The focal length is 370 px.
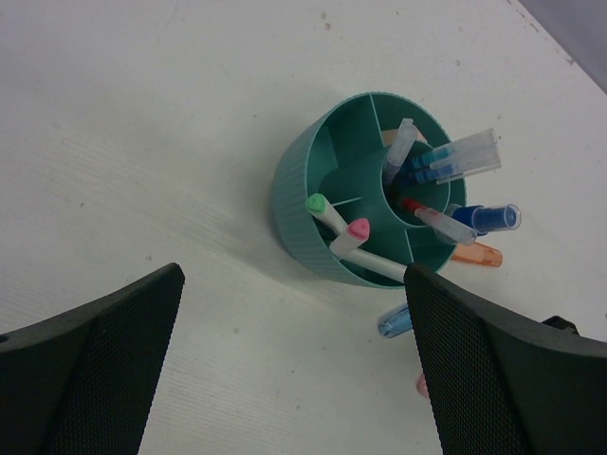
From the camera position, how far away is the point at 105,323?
9.5 cm

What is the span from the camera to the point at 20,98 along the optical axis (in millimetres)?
263

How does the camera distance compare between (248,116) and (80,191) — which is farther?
(248,116)

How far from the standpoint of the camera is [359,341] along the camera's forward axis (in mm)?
360

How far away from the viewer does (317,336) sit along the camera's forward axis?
0.34 metres

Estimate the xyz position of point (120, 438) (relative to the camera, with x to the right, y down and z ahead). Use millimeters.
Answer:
(-53, 59, 103)

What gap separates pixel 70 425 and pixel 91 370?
1.2 centimetres

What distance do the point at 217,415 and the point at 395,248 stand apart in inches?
7.77

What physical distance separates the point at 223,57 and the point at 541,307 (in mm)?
480

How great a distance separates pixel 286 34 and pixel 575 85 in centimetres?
46.7

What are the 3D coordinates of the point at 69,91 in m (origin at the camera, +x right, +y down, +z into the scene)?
(-0.181, -0.105, 0.276)

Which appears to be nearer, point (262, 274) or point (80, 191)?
point (80, 191)

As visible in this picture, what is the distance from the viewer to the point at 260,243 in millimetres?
327

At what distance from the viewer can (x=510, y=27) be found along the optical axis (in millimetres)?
500

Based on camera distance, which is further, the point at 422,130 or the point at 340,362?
the point at 340,362

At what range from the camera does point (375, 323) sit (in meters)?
0.37

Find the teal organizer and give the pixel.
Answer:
(300, 201)

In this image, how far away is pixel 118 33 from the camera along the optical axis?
0.29 meters
